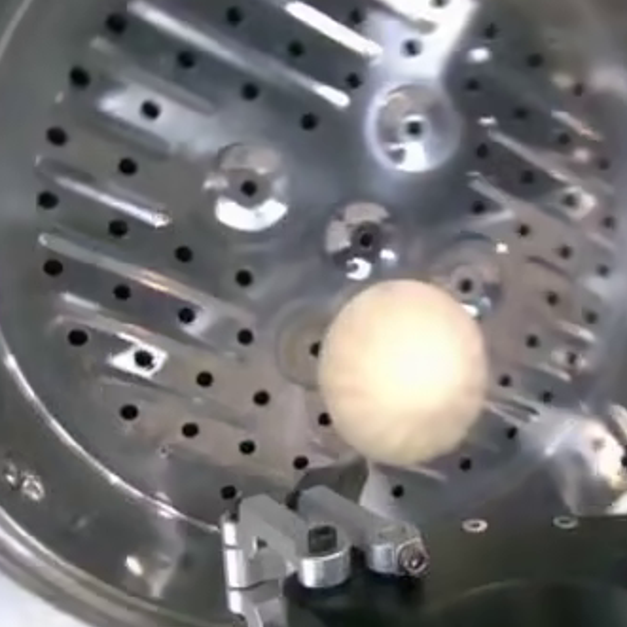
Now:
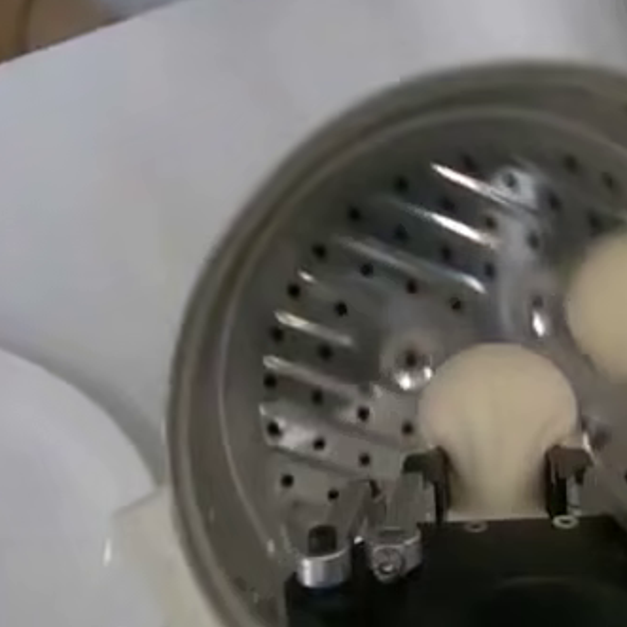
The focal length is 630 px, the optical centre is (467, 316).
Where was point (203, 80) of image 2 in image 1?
out of view
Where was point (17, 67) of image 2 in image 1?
out of view
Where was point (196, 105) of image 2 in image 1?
out of view
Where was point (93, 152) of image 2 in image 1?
out of view
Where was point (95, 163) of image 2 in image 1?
out of view
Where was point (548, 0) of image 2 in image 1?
out of view
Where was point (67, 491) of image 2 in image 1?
out of view
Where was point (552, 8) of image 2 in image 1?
out of view
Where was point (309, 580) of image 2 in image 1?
on the gripper
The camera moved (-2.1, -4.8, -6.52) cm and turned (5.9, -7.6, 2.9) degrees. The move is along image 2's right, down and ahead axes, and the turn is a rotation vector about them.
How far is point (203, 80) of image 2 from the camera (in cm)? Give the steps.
Same point in image 1: out of view, so can't triangulate
Estimated depth ~ 41.4 cm
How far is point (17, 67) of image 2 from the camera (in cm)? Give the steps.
Same point in image 1: out of view, so can't triangulate
Estimated depth ~ 39.0 cm
